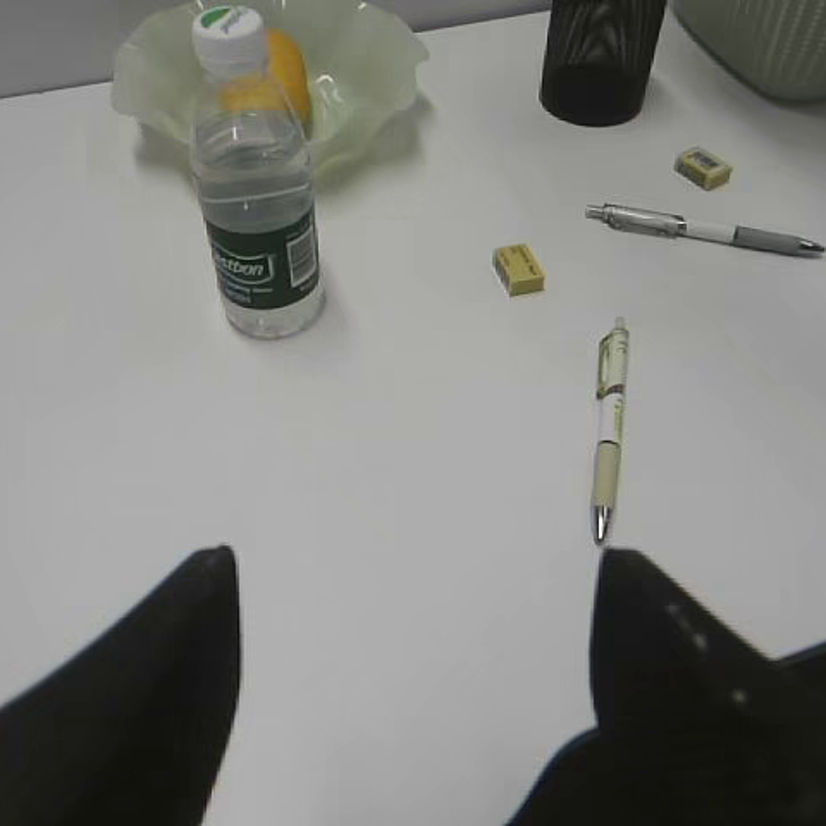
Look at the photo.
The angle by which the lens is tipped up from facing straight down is 40°.
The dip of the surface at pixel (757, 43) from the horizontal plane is 85°.
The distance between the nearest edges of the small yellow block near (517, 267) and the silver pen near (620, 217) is 5.8 cm.
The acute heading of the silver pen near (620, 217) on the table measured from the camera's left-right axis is 17°.
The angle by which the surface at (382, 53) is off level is 54°.
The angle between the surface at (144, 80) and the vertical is 45°.
